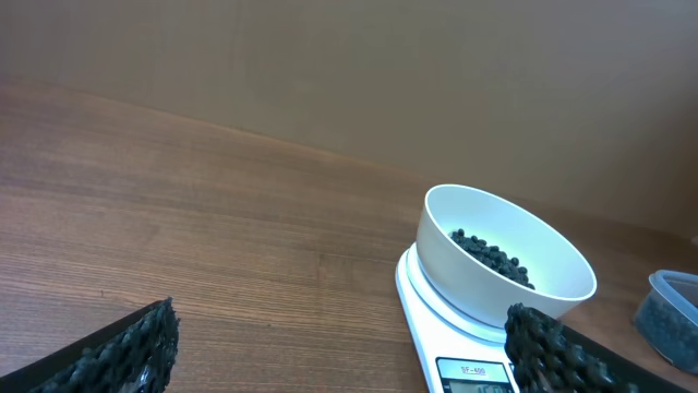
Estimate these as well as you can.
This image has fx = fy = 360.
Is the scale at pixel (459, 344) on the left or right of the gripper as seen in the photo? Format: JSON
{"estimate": "right"}
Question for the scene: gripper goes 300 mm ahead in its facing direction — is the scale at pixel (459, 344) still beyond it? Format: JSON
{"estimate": false}
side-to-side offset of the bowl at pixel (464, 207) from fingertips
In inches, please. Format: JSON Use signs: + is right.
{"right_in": 5.1}
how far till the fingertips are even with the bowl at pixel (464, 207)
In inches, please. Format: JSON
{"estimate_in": 11.4}
